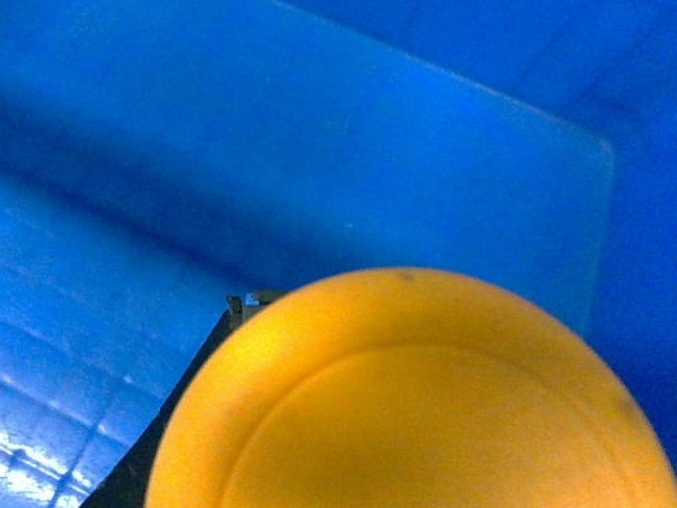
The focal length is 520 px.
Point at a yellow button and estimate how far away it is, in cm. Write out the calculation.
Position in the image: (419, 398)
Edges: (186, 388), (625, 388)
Apparent size = 625 - 186 = 439 px
Actual size ≈ 6.0 cm
Depth = focal length × actual size / apparent size = 520 × 6.0 / 439 = 7.1 cm
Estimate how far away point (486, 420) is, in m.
0.066
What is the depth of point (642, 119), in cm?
24.5
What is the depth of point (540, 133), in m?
0.272
